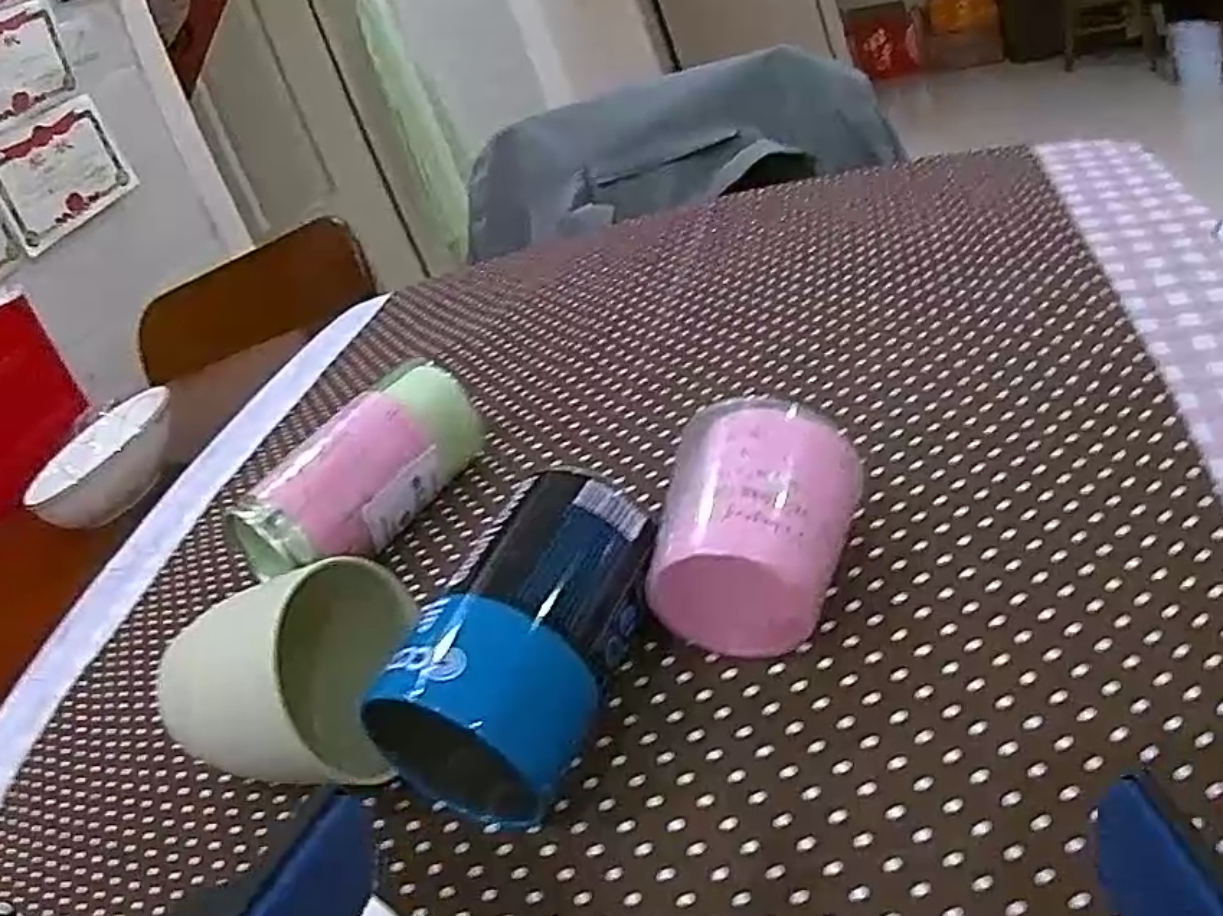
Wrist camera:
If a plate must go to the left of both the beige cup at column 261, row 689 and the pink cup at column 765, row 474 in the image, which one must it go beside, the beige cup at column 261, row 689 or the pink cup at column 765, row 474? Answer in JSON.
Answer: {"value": "the beige cup"}
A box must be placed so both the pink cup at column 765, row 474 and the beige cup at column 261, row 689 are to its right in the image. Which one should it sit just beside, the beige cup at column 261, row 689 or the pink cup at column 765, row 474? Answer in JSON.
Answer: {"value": "the beige cup"}
